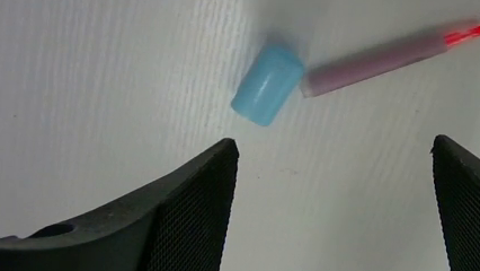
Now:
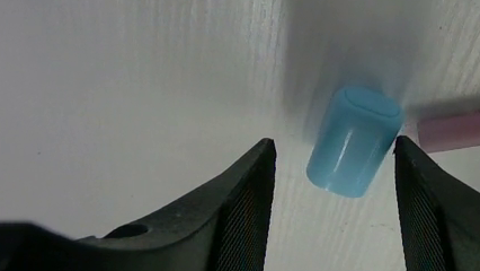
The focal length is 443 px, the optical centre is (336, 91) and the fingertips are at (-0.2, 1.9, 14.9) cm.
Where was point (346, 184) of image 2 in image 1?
[261, 111]
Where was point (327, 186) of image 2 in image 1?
[247, 116]
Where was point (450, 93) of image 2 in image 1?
[331, 47]
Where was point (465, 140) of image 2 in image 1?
[337, 82]
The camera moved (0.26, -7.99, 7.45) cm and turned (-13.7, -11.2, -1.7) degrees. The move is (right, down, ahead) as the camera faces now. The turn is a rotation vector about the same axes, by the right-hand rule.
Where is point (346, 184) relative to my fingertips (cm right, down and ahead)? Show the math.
In image 1: (261, 111)
Lens distortion: small
With the camera's turn undone = (261, 111) rotated by (13.7, 11.2, 1.7) degrees = (349, 3)
Disparity in y = 3 - 184 = -181 px
Pixels from centre = 3 - 91 = -88 px
Depth = (focal length · move down - pixels from centre · move ahead) / disparity = (443 · (-7.99) - (-88) · 7.45) / (-181) = (-3539.57 - (-655.6)) / (-181) = -2883.97 / (-181) = 15.9 cm
Right of the camera = (x - centre x) · depth / focal length = (346 - 336) · 15.9 / 443 = 0.4 cm
Down from the camera = (y - centre y) · depth / focal length = (184 - 91) · 15.9 / 443 = 3.3 cm
From the fingertips = (right, down, depth) - fingertips = (0.4, 3.3, 15.9) - (-0.2, 1.9, 14.9) = (0.6, 1.4, 1.0) cm
Would closing now pinch that exact spot? maybe
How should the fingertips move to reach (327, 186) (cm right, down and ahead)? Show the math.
In image 1: (247, 116)
Lens distortion: small
With the camera's turn undone = (247, 116) rotated by (13.7, 11.2, 1.7) degrees = (335, 8)
Disparity in y = 8 - 186 = -178 px
Pixels from centre = 8 - 91 = -83 px
Depth = (focal length · move down - pixels from centre · move ahead) / disparity = (443 · (-7.99) - (-83) · 7.45) / (-178) = (-3539.57 - (-618.35)) / (-178) = -2921.22 / (-178) = 16.4 cm
Right of the camera = (x - centre x) · depth / focal length = (327 - 336) · 16.4 / 443 = -0.3 cm
Down from the camera = (y - centre y) · depth / focal length = (186 - 91) · 16.4 / 443 = 3.5 cm
From the fingertips = (right, down, depth) - fingertips = (-0.3, 3.5, 16.4) - (-0.2, 1.9, 14.9) = (-0.1, 1.6, 1.5) cm
Would closing now pinch that exact spot? no
